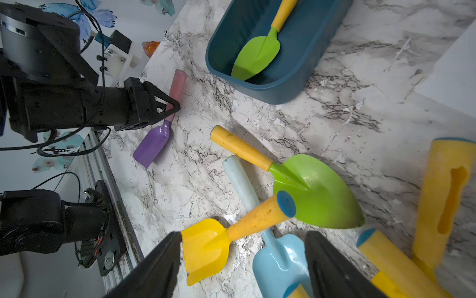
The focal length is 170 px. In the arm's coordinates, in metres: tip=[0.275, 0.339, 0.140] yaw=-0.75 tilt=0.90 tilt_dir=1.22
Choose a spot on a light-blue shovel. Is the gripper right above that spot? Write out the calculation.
Light-blue shovel: at (280, 263)
Where the gripper would land: (287, 226)
Error right in the image ≈ -0.011 m
Error up in the image ≈ -0.039 m
Image right, in the arm's axes = (cos(yaw), sin(yaw)) = (cos(-0.75), sin(-0.75)) = (0.732, -0.682)
Image up, in the arm's axes = (-sin(yaw), cos(yaw)) = (0.682, 0.732)
Move = error right × image right + error up × image up = -0.011 × (0.732, -0.682) + (-0.039) × (0.682, 0.732) = (-0.035, -0.021) m
Target = tip + move = (0.275, 0.339) + (-0.035, -0.021) = (0.240, 0.318) m
Distance to move = √((-0.035)² + (-0.021)²) = 0.041 m
Lined up (within 0.02 m)? 0.041 ≥ 0.02, so no
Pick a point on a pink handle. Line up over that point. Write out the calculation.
Pink handle: at (179, 80)
Where the gripper would land: (287, 226)
Error right in the image ≈ -0.192 m
Error up in the image ≈ 0.253 m
Image right, in the arm's axes = (cos(yaw), sin(yaw)) = (cos(-0.75), sin(-0.75)) = (0.732, -0.682)
Image up, in the arm's axes = (-sin(yaw), cos(yaw)) = (0.682, 0.732)
Move = error right × image right + error up × image up = -0.192 × (0.732, -0.682) + 0.253 × (0.682, 0.732) = (0.032, 0.316) m
Target = tip + move = (0.275, 0.339) + (0.032, 0.316) = (0.307, 0.655) m
Distance to move = √(0.032² + 0.316²) = 0.318 m
Lined up already (within 0.02 m)? 0.318 ≥ 0.02, so no
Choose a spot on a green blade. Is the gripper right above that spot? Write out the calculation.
Green blade: at (260, 50)
Where the gripper would land: (287, 226)
Error right in the image ≈ -0.019 m
Error up in the image ≈ 0.256 m
Image right, in the arm's axes = (cos(yaw), sin(yaw)) = (cos(-0.75), sin(-0.75)) = (0.732, -0.682)
Image up, in the arm's axes = (-sin(yaw), cos(yaw)) = (0.682, 0.732)
Move = error right × image right + error up × image up = -0.019 × (0.732, -0.682) + 0.256 × (0.682, 0.732) = (0.161, 0.200) m
Target = tip + move = (0.275, 0.339) + (0.161, 0.200) = (0.436, 0.539) m
Distance to move = √(0.161² + 0.200²) = 0.257 m
Lined up (within 0.02 m)? 0.257 ≥ 0.02, so no
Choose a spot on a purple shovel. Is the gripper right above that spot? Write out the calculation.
Purple shovel: at (149, 148)
Where the gripper would land: (287, 226)
Error right in the image ≈ -0.266 m
Error up in the image ≈ 0.128 m
Image right, in the arm's axes = (cos(yaw), sin(yaw)) = (cos(-0.75), sin(-0.75)) = (0.732, -0.682)
Image up, in the arm's axes = (-sin(yaw), cos(yaw)) = (0.682, 0.732)
Move = error right × image right + error up × image up = -0.266 × (0.732, -0.682) + 0.128 × (0.682, 0.732) = (-0.107, 0.275) m
Target = tip + move = (0.275, 0.339) + (-0.107, 0.275) = (0.168, 0.614) m
Distance to move = √((-0.107)² + 0.275²) = 0.295 m
Lined up (within 0.02 m)? 0.295 ≥ 0.02, so no
